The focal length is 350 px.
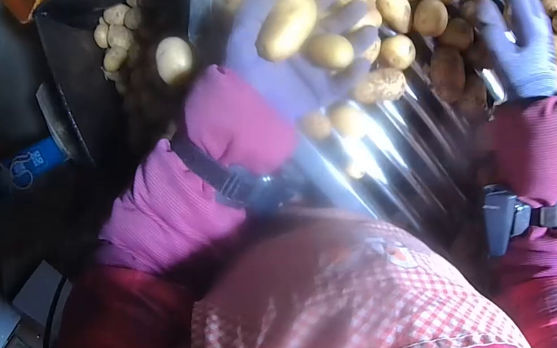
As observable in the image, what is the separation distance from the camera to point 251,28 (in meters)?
0.255

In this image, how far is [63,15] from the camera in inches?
19.92

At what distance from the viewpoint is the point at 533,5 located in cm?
23.3

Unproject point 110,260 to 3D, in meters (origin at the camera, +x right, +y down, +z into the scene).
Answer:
(-0.140, 0.075, 0.260)

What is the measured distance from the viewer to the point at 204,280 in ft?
0.945

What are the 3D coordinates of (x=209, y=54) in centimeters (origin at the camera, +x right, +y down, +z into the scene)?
(-7.2, -11.8, 33.4)

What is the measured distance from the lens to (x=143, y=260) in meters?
0.256

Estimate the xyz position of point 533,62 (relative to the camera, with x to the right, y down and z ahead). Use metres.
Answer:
(0.218, -0.090, 0.229)

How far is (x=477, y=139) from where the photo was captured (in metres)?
0.388

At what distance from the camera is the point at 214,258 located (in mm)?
287

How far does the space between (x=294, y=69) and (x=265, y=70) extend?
0.088 feet

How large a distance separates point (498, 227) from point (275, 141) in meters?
0.216

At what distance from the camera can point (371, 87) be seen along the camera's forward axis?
0.347 metres

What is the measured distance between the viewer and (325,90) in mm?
290
